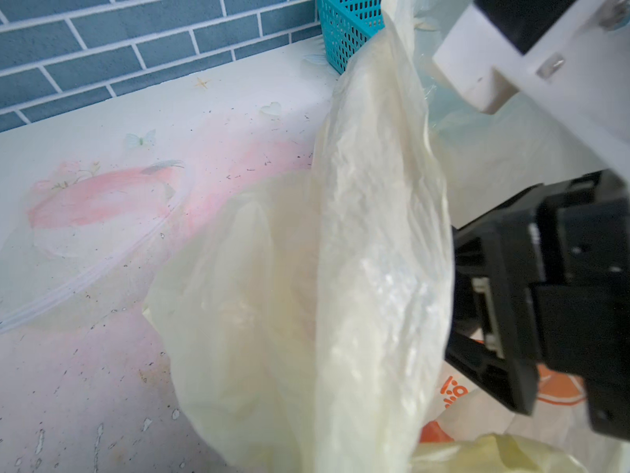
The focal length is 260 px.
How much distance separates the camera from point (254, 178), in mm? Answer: 366 mm.
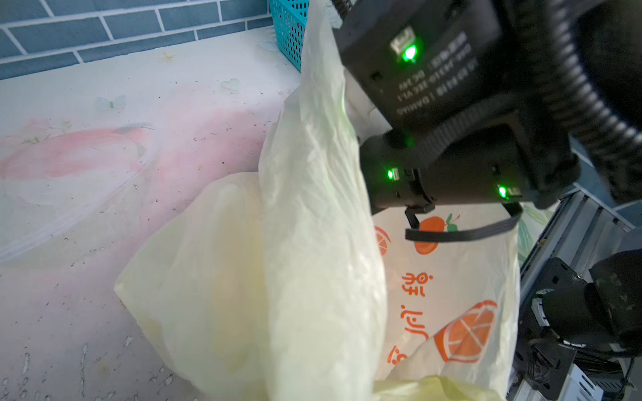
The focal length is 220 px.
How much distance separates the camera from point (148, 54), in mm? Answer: 424 mm.
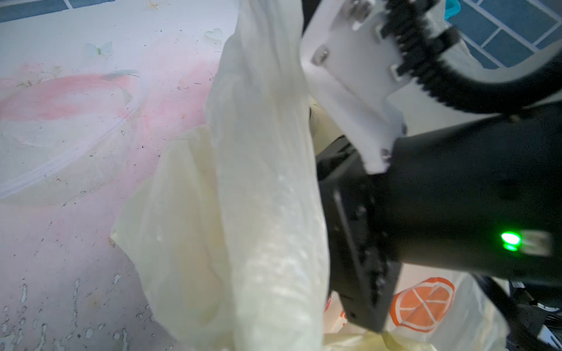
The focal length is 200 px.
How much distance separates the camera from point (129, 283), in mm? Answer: 214 mm.
